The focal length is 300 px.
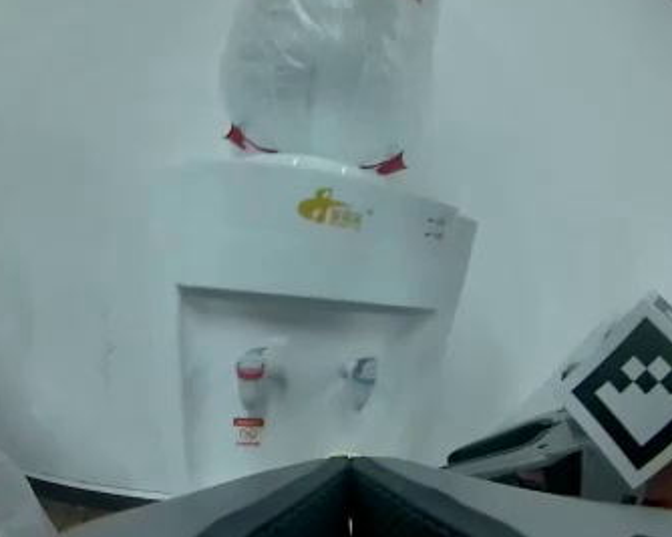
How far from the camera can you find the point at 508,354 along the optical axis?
0.678 meters

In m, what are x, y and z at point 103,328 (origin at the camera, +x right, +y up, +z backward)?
(-0.421, -0.097, -0.466)

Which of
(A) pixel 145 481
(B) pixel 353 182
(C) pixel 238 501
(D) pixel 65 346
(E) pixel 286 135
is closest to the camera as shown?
(C) pixel 238 501

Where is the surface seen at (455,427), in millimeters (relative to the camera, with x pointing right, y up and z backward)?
(317, -412, -694)

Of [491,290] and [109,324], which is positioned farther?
[491,290]

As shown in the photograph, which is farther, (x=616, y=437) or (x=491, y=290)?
(x=491, y=290)

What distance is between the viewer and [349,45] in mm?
266

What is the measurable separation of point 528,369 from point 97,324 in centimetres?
100.1

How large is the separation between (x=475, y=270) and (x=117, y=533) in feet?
2.166

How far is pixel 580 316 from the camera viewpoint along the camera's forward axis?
28.26 inches

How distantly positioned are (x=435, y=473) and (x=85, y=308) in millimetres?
606

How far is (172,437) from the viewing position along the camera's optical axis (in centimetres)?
25.4

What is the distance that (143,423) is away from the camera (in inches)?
20.20

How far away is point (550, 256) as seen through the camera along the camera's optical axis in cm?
64.4

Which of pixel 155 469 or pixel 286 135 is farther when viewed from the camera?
pixel 155 469

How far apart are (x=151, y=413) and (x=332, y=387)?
1.472 ft

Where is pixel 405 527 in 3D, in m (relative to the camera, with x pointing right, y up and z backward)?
(0.019, -0.071, -0.064)

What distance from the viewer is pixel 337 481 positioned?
8.5 centimetres

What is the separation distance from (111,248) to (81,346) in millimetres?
203

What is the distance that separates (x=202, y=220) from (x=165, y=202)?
1.23 inches

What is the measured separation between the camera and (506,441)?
0.207m

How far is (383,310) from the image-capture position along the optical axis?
0.920ft

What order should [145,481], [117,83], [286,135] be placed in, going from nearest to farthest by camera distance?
1. [286,135]
2. [117,83]
3. [145,481]
